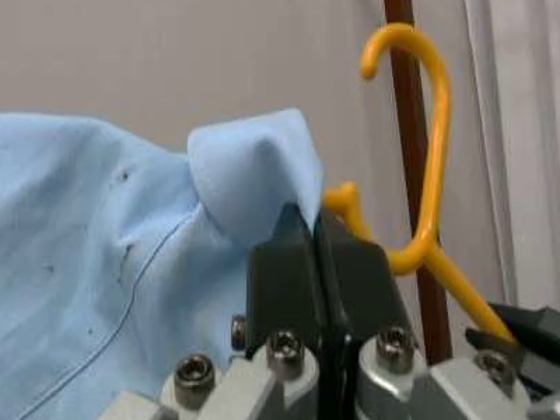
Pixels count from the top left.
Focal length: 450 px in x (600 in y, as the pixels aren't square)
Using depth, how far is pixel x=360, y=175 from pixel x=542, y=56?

48.5 cm

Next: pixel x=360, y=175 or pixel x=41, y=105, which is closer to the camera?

pixel x=41, y=105

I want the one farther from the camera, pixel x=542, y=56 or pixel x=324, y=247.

pixel x=542, y=56

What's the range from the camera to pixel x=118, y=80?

61.8 cm

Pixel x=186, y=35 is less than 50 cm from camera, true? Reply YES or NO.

NO

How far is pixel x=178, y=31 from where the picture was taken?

67.8 cm

